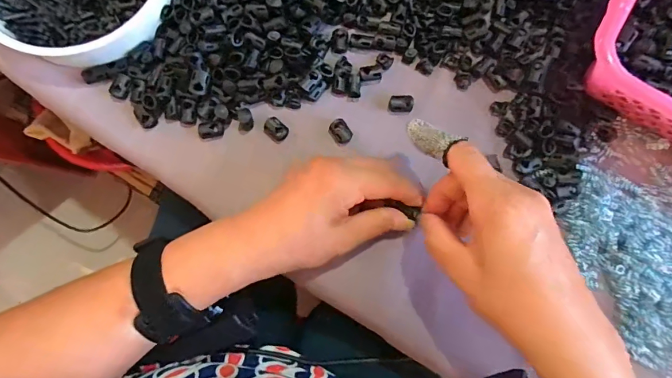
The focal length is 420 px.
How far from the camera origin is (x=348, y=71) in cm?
36.2

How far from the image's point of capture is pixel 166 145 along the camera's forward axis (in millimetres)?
355

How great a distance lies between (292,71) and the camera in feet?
1.163

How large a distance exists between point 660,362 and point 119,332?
0.393 meters

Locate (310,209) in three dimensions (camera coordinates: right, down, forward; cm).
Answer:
(-1.7, 1.3, 27.6)

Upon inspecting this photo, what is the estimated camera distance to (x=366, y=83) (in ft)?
1.182

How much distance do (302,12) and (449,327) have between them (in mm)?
279

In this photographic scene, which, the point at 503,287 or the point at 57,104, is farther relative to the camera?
the point at 57,104

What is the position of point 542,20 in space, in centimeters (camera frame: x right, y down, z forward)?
(18.1, -14.9, 36.8)

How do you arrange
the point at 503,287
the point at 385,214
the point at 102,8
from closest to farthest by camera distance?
1. the point at 503,287
2. the point at 385,214
3. the point at 102,8

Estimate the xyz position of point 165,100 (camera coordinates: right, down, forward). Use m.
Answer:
(-0.141, -0.074, 0.346)

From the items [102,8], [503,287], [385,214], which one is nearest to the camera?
[503,287]

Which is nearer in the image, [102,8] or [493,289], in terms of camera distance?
[493,289]

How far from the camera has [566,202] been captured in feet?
1.142

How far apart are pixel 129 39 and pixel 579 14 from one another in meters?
0.378

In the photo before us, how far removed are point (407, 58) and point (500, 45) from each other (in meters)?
0.080

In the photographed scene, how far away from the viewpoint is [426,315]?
33.5 cm

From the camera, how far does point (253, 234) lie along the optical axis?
277 millimetres

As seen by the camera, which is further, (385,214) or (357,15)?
(357,15)

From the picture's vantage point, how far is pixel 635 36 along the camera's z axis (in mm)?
323

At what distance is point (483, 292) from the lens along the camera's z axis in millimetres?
249

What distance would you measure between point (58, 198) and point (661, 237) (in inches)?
37.99
